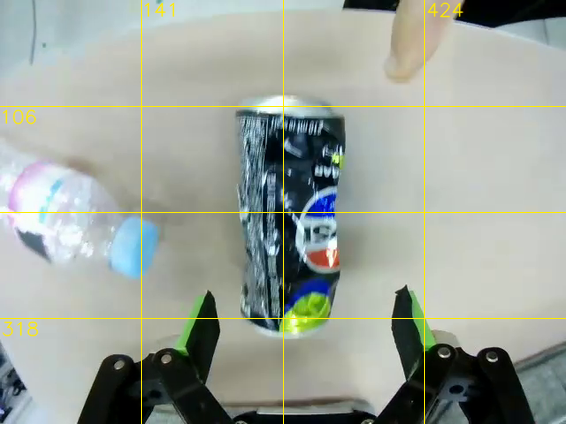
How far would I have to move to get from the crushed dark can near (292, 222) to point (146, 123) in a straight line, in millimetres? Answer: 106
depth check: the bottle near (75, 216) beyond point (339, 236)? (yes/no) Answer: No
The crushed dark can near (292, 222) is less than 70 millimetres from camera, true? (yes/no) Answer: No
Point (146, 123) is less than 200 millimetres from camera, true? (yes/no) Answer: Yes
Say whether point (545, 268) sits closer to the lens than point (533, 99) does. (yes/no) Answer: No
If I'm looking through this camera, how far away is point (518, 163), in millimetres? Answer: 180
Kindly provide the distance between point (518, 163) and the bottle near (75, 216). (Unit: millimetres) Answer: 275
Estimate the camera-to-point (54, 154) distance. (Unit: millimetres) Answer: 172
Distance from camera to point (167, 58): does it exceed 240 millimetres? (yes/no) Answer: No
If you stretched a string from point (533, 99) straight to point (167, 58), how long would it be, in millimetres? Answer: 242
